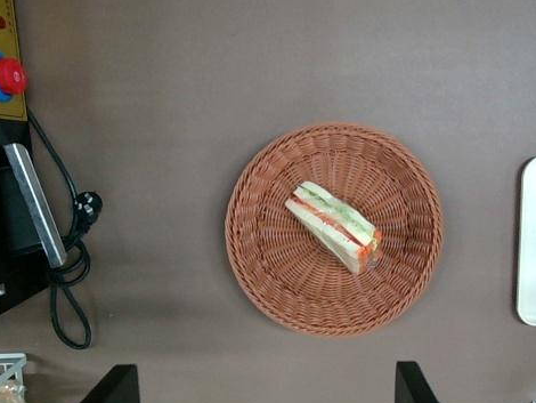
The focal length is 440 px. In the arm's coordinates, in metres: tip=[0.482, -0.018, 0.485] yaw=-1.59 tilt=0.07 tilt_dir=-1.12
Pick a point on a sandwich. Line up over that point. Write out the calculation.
Sandwich: at (341, 228)
Spot straight below the gripper: (293, 215)
Gap right in the picture ≈ 0.059 m
Gap up in the picture ≈ -0.008 m
Picture right, in the arm's axes = (cos(yaw), sin(yaw)) = (cos(-1.59), sin(-1.59)) = (-0.019, -1.000)
Picture up, in the arm's axes = (-sin(yaw), cos(yaw)) = (1.000, -0.019)
Move = gap right * picture right + gap up * picture up = 0.059 * (-0.019, -1.000) + (-0.008) * (1.000, -0.019) = (-0.009, -0.059) m
Target = tip + move = (0.482, -0.018) + (-0.009, -0.059) = (0.473, -0.077) m
Length of the move = sqrt((-0.009)^2 + (-0.059)^2) = 0.060 m
Lined up already (within 0.02 m)? 0.060 >= 0.02, so no
